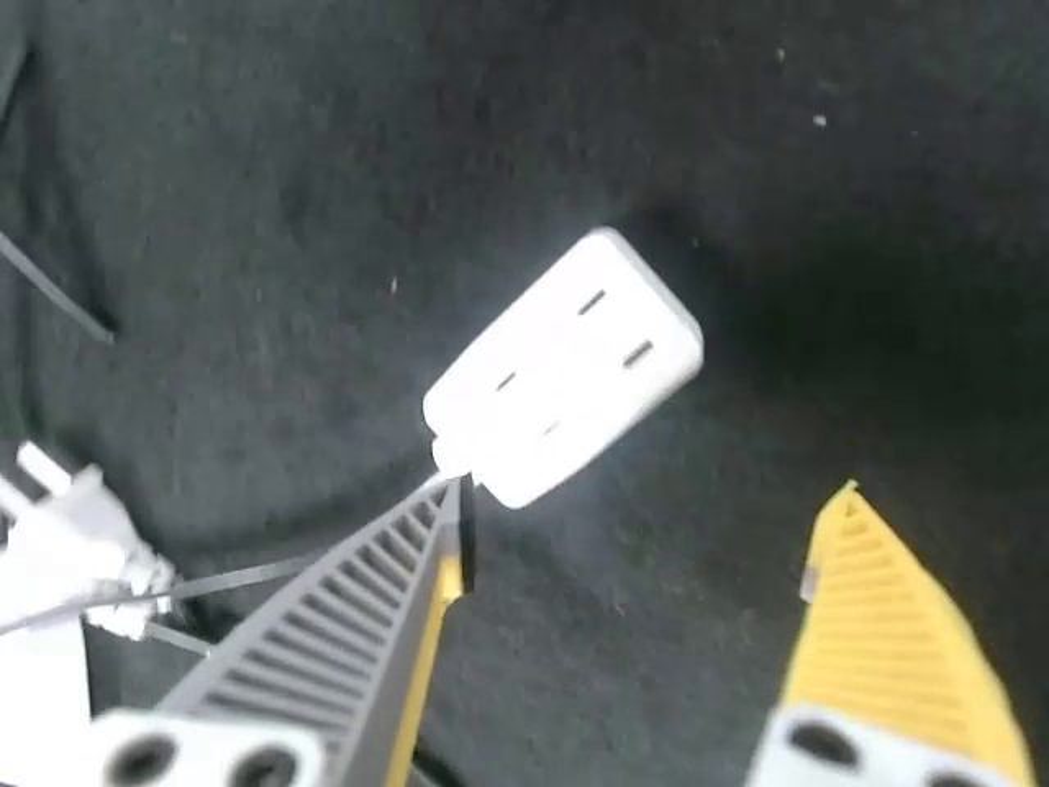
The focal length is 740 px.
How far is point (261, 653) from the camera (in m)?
0.089
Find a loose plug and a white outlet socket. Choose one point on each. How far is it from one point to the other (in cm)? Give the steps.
Loose plug: pixel (64, 522), depth ≈ 17.8 cm
White outlet socket: pixel (566, 369), depth ≈ 14.2 cm
Gap across the image ≈ 12.2 cm
Depth gap = 17.8 - 14.2 = 3.6 cm
Distance = sqrt(gap across the image^2 + depth gap^2) = sqrt(12.2^2 + 3.6^2) = 12.7 cm
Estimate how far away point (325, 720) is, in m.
0.080
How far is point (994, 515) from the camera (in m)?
0.140
